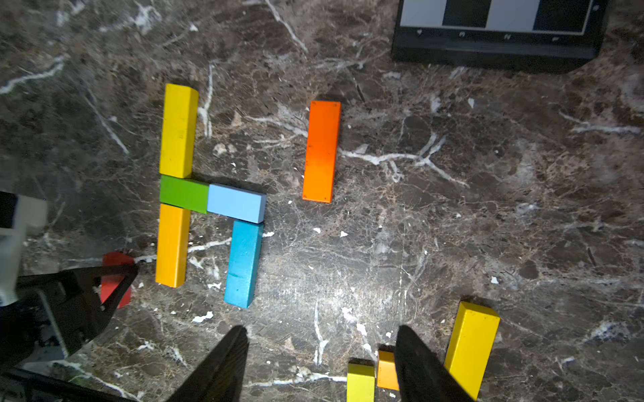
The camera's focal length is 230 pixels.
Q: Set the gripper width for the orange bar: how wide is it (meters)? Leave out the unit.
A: 0.030
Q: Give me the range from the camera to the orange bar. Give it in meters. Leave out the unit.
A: 0.220
